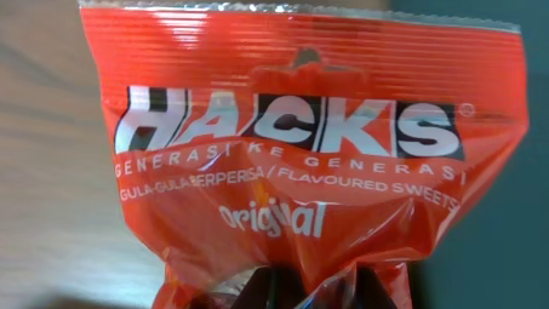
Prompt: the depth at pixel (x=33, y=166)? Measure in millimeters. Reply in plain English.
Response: Approximately 231 mm.

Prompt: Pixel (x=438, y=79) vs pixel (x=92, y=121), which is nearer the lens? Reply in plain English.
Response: That's pixel (x=438, y=79).

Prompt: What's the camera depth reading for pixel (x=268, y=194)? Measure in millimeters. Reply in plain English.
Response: I'd estimate 88 mm.

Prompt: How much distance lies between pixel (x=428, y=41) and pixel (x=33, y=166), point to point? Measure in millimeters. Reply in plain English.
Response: About 225 mm.

